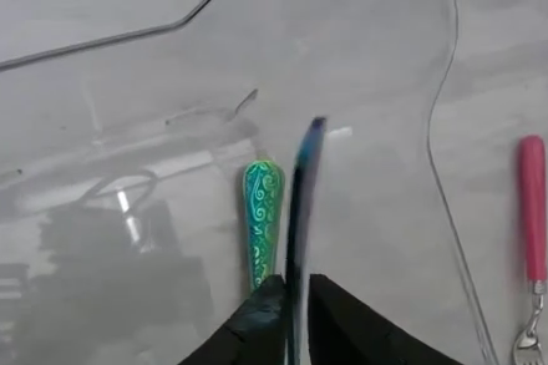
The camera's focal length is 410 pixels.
<question>Tell me whether the fork near x=528, y=360 is left or right of the end effector.</question>
<answer>right</answer>
<question>Tell me whether the handle near x=531, y=145 is left or right of the end effector.</question>
<answer>right</answer>
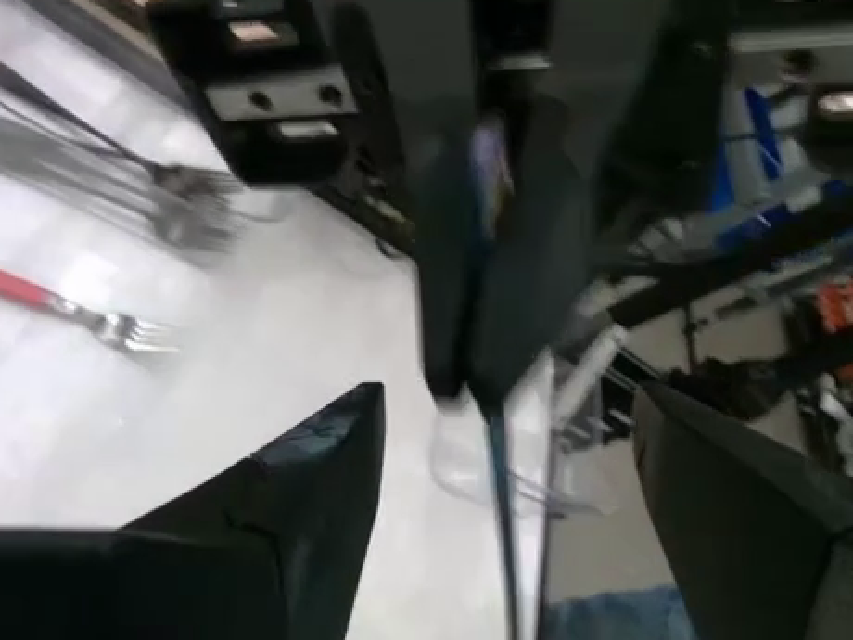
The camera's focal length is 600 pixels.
<question>Tell me whether the fork near x=125, y=332 is left or right of the end effector.</question>
<answer>left</answer>
